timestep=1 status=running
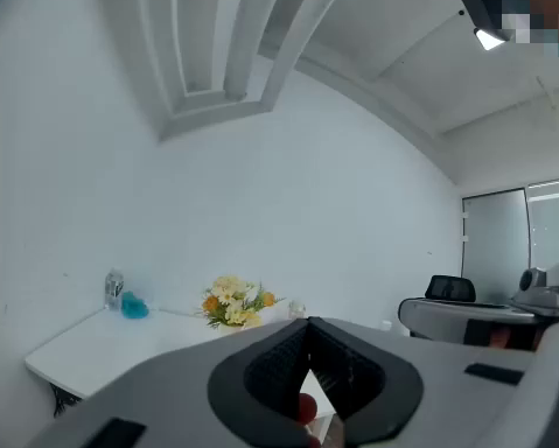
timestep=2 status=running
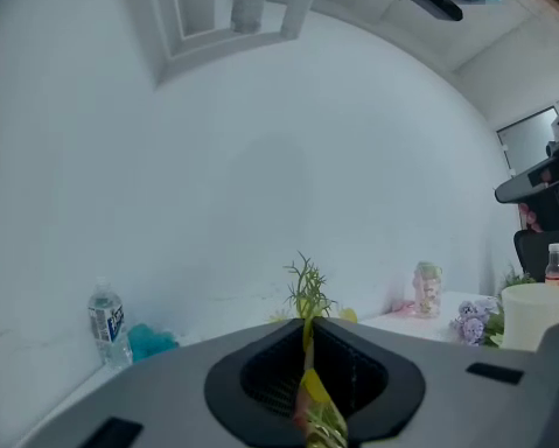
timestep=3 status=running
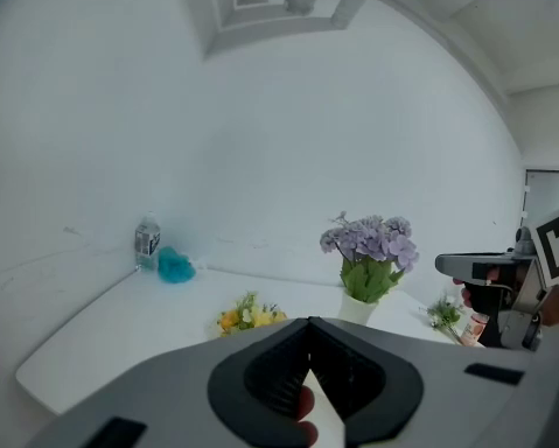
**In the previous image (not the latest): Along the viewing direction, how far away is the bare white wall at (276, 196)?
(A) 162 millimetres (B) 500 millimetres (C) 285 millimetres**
(B)

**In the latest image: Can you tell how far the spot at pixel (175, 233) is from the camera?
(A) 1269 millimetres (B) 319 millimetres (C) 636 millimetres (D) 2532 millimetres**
(C)

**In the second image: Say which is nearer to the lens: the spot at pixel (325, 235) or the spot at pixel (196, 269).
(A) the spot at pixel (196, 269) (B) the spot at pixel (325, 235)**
(A)

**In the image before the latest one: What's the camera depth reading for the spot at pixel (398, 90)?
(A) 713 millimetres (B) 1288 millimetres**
(A)

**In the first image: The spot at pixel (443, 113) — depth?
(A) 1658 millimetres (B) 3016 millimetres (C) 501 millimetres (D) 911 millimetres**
(A)

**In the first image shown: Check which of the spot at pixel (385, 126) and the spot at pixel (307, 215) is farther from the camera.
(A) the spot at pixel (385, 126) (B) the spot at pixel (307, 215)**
(A)

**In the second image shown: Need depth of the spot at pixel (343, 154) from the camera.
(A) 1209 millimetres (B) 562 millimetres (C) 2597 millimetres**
(B)

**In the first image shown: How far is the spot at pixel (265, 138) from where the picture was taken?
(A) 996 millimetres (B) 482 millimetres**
(A)

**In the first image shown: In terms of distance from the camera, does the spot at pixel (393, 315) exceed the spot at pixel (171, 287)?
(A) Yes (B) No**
(A)

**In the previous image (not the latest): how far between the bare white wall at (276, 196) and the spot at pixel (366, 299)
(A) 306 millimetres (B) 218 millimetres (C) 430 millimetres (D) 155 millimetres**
(C)

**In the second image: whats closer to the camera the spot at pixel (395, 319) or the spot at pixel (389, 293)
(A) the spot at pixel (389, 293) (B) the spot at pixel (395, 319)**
(B)

